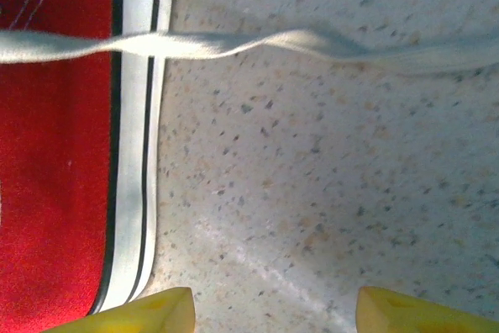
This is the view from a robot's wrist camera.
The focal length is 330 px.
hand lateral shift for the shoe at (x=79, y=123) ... Left 73 mm.
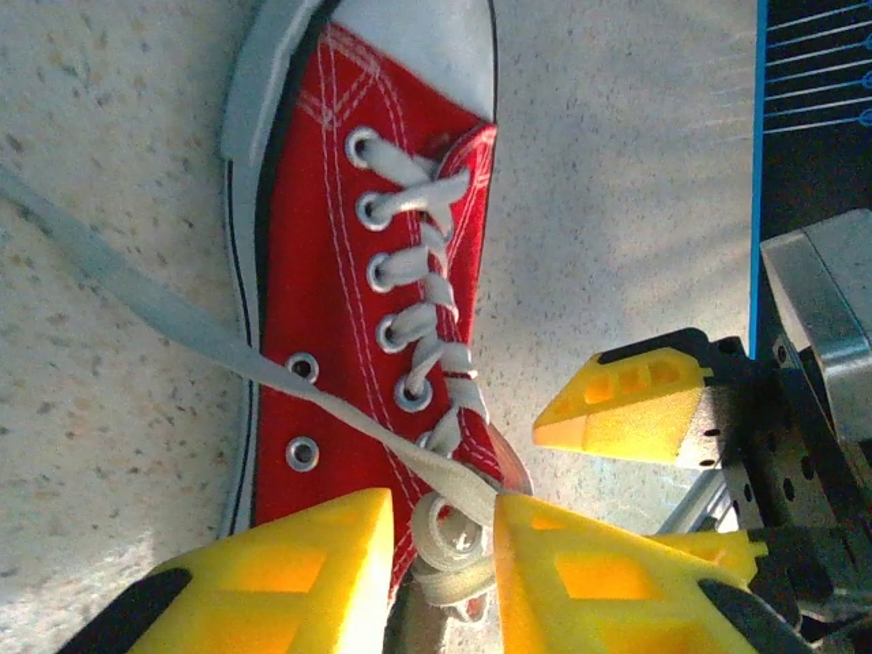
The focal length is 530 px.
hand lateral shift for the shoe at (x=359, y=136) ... Left 22 mm.
